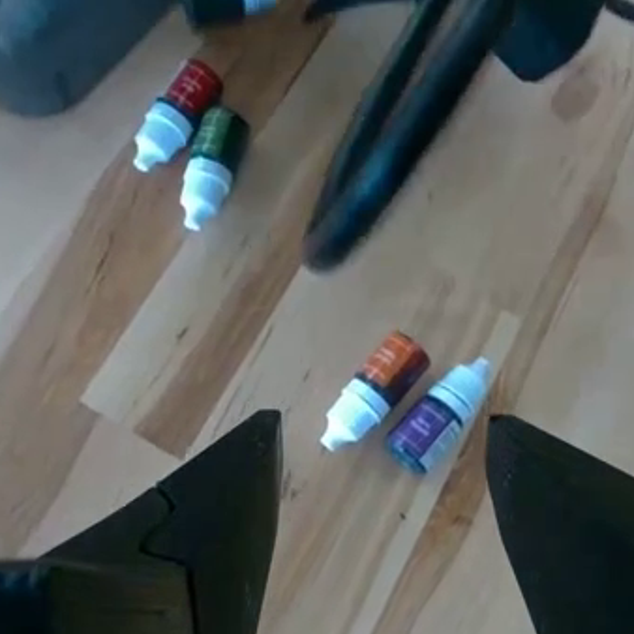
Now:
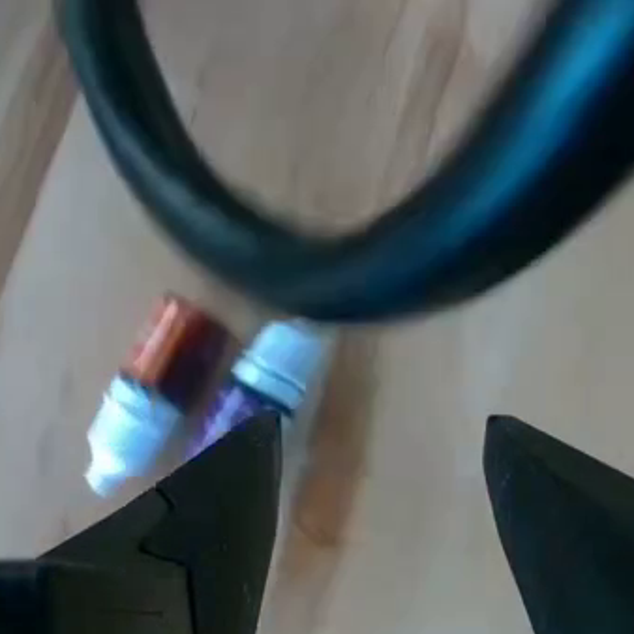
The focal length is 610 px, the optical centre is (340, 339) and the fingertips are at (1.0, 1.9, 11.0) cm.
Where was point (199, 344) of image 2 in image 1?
[416, 367]
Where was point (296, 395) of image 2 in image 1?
[466, 411]
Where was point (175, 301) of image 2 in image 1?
[402, 337]
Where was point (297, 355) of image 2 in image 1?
[471, 385]
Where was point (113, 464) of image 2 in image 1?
[344, 433]
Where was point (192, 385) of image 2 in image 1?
[402, 393]
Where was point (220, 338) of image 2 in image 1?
[425, 366]
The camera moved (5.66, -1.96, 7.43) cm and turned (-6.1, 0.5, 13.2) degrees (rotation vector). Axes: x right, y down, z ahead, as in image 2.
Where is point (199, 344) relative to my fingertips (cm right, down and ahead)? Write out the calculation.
In image 1: (416, 367)
Lens distortion: small
With the camera's turn undone = (416, 367) rotated by (6.1, -0.5, -13.2) degrees = (408, 285)
Disparity in x = 408 − 199 = 209 px
Pixels from centre = 408 − 340 = 68 px
Depth = (focal length × move right − pixels from centre × move ahead) ÷ disparity = (610 × 5.66 − 68 × 7.43) ÷ 209 = (3452.6 − 505.24) ÷ 209 = 2947.36 ÷ 209 = 14.1 cm
Right of the camera = (x − centre x) × depth ÷ focal length = (199 − 340) × 14.1 ÷ 610 = -3.3 cm
Down from the camera = (y − centre y) × depth ÷ focal length = (344 − 339) × 14.1 ÷ 610 = 0.1 cm
Offset = (right, down, depth) − fingertips = (-3.3, 0.1, 14.1) − (1.0, 1.9, 11.0) = (-4.3, -1.8, 3.1) cm
Would closing now pinch that exact spot? no
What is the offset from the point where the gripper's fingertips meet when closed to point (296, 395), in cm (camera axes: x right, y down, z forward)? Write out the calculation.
In image 1: (466, 411)
Lens distortion: small
With the camera's turn undone = (466, 411) rotated by (6.1, -0.5, -13.2) degrees = (466, 316)
Disparity in x = 466 − 296 = 170 px
Pixels from centre = 466 − 340 = 126 px
Depth = (focal length × move right − pixels from centre × move ahead) ÷ disparity = (610 × 5.66 − 126 × 7.43) ÷ 170 = (3452.6 − 936.18) ÷ 170 = 2516.42 ÷ 170 = 14.8 cm
Right of the camera = (x − centre x) × depth ÷ focal length = (296 − 340) × 14.8 ÷ 610 = -1.1 cm
Down from the camera = (y − centre y) × depth ÷ focal length = (395 − 339) × 14.8 ÷ 610 = 1.4 cm
Offset = (right, down, depth) − fingertips = (-1.1, 1.4, 14.8) − (1.0, 1.9, 11.0) = (-2.1, -0.5, 3.8) cm
Would closing now pinch that exact spot? no
